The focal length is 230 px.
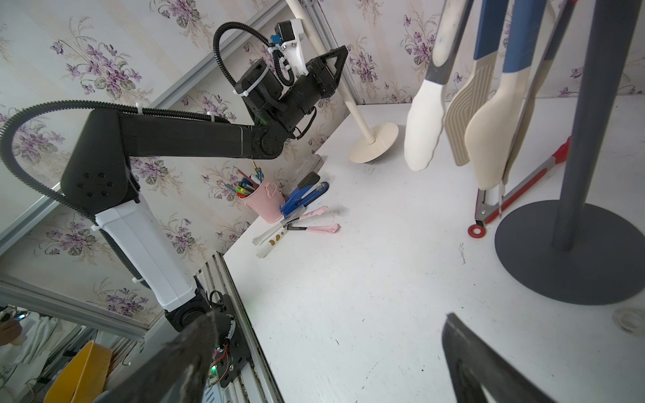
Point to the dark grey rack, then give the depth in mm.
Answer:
[572, 251], 284 mm

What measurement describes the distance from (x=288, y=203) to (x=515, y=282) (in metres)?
0.502

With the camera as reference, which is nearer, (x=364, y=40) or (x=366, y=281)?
(x=366, y=281)

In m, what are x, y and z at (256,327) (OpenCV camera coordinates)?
(-0.146, 0.253, 0.480)

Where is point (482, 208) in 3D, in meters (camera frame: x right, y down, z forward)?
(0.255, 0.012, 0.366)

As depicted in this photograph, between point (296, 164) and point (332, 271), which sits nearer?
point (332, 271)

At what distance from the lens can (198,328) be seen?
3.41 inches

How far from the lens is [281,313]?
466 millimetres

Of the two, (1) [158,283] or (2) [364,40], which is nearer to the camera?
(1) [158,283]

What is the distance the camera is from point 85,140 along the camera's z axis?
28.5cm

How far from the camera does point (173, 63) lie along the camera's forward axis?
583 millimetres

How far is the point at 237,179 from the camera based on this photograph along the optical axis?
750 mm

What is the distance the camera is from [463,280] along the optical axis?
330mm

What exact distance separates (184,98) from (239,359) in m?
0.615

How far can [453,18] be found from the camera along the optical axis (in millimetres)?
157

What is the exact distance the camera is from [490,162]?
0.191m

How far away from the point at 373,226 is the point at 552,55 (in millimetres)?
365

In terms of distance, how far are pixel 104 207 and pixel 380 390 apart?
44.1 centimetres
